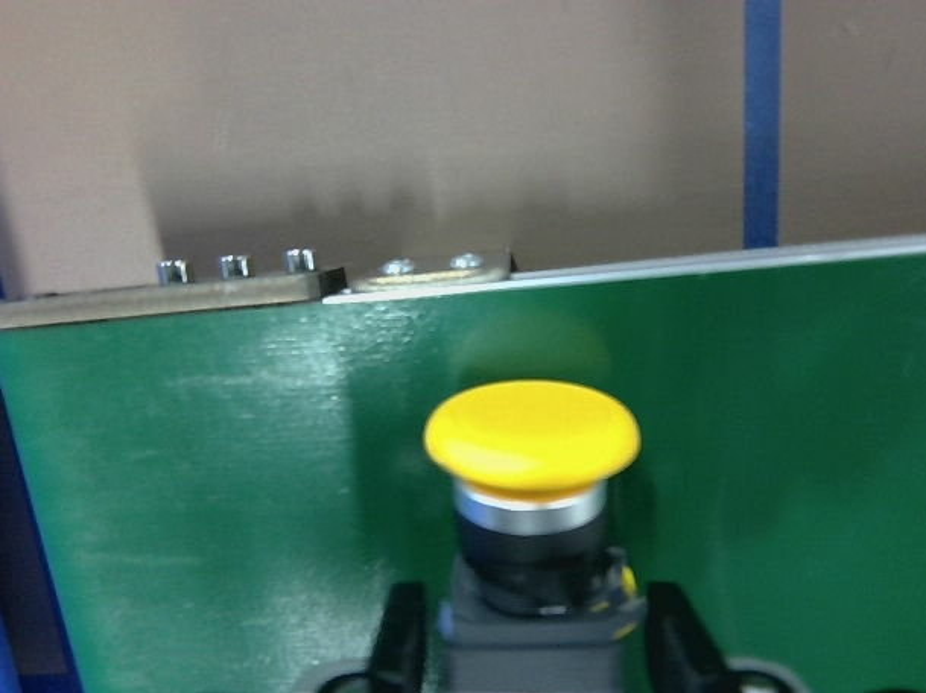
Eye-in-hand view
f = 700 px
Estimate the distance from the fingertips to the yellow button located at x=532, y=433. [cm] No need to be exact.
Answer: 6cm
